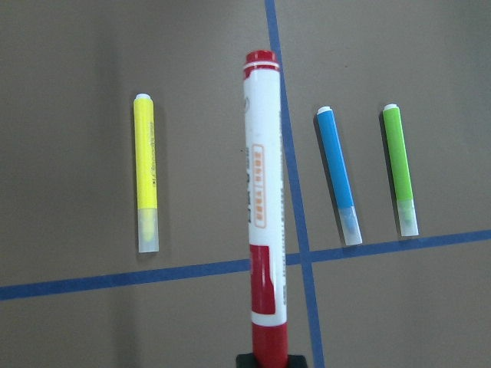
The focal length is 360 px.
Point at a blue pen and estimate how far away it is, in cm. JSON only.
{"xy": [326, 120], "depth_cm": 33.5}
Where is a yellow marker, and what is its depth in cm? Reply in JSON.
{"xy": [142, 103], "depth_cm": 29.5}
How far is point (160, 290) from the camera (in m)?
0.290
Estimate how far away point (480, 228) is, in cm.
37.3
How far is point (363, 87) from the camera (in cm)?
36.6
